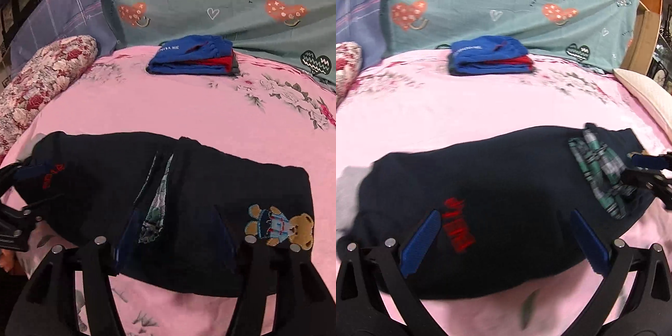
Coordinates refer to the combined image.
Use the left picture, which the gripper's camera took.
The actual distance between the pants at (178, 186) and the spot at (160, 156) is close to 44 mm.
Comparing how far the spot at (110, 40) and the pants at (178, 186) are from the camera, the nearer is the pants at (178, 186).
Along the camera's viewing axis, the spot at (151, 142) is 187 mm out.
Between the spot at (160, 156) and the spot at (178, 111), the object deeper in the scene is the spot at (178, 111).
A straight line from the spot at (110, 40) to the spot at (185, 101) would be 584 mm long.
From where the picture was taken, the spot at (185, 101) is about 296 mm away.
The camera is separated from the spot at (127, 110) by 309 mm.
